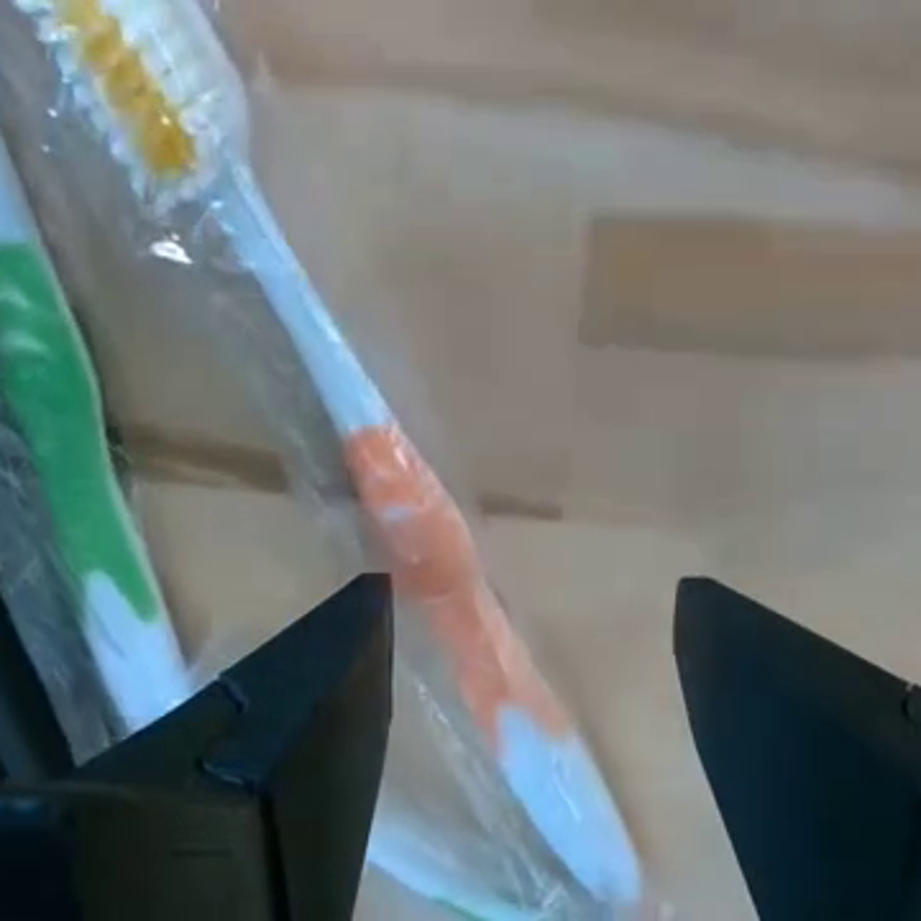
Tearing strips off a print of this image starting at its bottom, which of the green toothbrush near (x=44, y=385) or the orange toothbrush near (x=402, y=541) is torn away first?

the orange toothbrush

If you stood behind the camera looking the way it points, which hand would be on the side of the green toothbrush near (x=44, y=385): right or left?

left

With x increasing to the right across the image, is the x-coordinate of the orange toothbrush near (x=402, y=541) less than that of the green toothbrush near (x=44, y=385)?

no

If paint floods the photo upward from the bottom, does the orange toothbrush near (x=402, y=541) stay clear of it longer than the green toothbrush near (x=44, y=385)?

no

